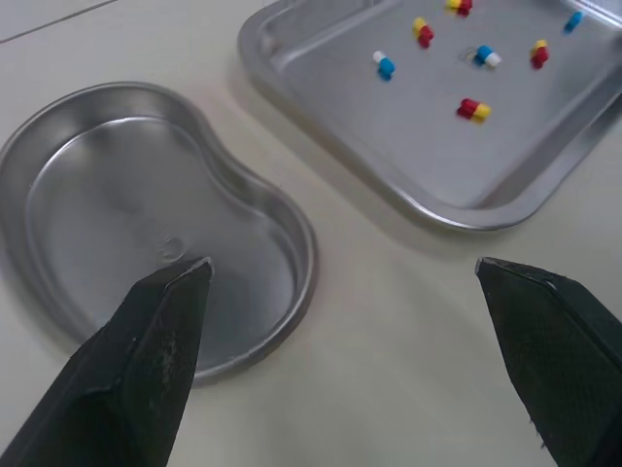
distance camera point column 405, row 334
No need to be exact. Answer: 0.18 m.
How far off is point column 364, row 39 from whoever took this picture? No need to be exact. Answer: 0.29 m.
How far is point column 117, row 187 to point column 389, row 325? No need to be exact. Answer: 0.16 m.
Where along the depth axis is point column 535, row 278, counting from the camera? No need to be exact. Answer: 0.08 m.
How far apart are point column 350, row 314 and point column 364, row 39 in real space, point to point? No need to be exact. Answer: 0.22 m.
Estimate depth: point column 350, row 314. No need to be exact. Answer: 0.18 m.
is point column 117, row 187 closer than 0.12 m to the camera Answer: No.
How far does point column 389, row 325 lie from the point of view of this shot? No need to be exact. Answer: 0.18 m.
